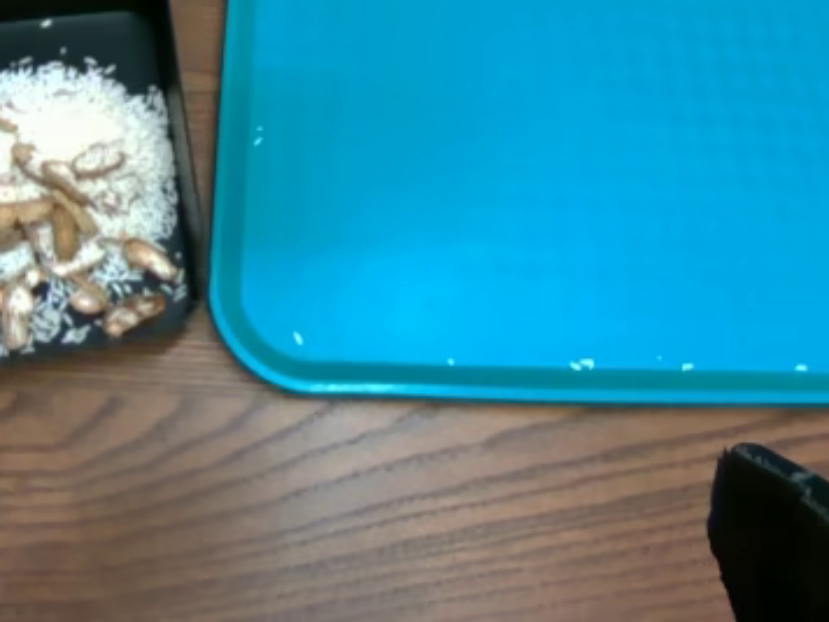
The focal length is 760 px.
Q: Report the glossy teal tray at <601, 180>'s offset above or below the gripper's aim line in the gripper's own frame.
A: Down 8.8 centimetres.
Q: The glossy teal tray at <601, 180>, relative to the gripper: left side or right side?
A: right
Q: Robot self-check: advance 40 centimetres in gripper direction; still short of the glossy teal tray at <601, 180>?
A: No.
